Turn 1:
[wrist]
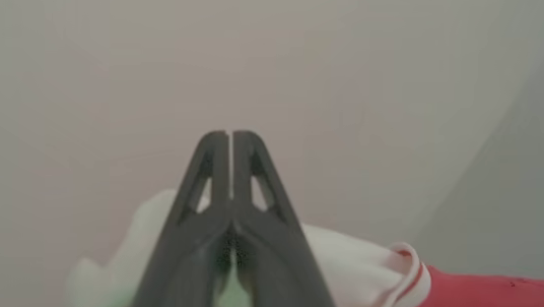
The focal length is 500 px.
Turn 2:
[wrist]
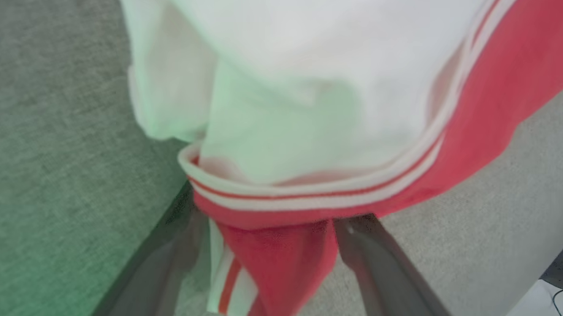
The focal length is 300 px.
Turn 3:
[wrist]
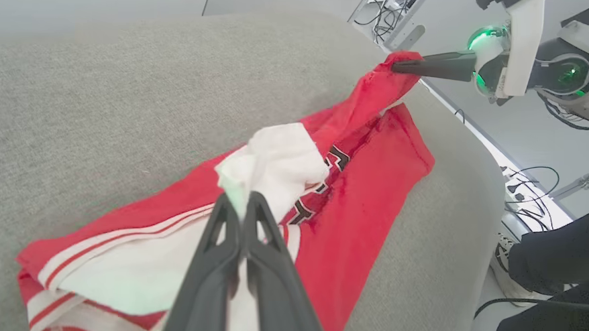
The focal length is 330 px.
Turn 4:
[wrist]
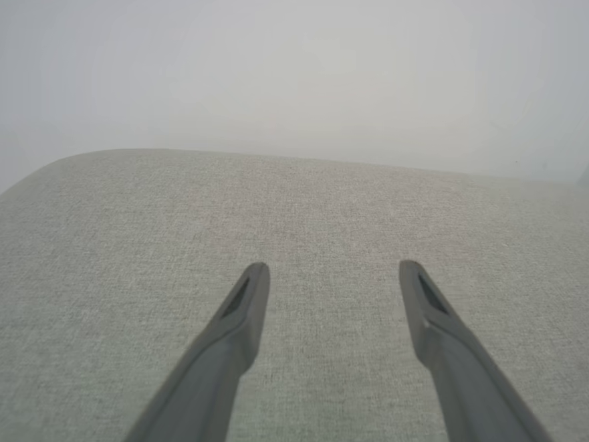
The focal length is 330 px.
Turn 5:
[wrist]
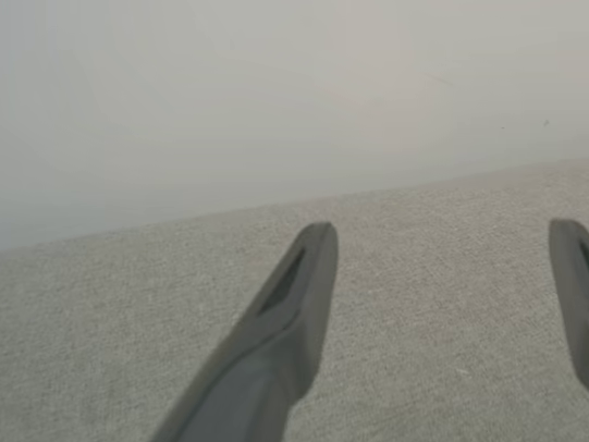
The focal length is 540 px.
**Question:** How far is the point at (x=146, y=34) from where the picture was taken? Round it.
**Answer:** 18 in

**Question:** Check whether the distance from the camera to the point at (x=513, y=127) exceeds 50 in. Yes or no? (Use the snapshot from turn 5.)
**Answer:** no

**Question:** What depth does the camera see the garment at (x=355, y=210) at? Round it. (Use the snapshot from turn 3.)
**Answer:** 13 in

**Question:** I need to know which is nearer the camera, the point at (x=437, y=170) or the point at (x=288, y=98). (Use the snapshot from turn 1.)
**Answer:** the point at (x=288, y=98)

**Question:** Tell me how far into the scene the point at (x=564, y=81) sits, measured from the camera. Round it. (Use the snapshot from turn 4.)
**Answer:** 20 in

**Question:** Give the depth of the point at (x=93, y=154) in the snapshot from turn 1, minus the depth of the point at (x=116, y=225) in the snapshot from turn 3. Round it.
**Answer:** 7 in

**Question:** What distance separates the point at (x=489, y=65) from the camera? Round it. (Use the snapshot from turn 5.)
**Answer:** 21 in

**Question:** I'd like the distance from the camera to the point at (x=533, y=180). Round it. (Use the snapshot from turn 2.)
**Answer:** 6 in

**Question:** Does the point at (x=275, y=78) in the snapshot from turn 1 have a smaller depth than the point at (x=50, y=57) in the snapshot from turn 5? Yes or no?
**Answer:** yes

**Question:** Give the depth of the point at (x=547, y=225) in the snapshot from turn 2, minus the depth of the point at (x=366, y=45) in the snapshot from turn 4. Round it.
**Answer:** -12 in

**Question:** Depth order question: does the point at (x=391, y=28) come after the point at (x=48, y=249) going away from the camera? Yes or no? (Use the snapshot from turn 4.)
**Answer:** yes

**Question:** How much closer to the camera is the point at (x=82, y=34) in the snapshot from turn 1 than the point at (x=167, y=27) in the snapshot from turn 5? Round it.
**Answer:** 6 in

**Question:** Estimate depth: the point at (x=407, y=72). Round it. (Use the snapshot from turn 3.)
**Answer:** 16 in

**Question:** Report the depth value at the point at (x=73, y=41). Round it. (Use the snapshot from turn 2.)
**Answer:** 3 in

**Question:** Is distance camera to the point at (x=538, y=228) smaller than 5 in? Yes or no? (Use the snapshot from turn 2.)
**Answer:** no

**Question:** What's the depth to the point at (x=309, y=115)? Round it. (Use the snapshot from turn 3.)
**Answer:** 15 in

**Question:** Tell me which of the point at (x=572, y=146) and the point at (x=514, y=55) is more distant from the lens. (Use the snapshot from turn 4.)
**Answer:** the point at (x=572, y=146)

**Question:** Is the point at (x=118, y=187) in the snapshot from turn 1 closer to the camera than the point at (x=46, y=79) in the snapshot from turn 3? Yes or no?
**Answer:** no

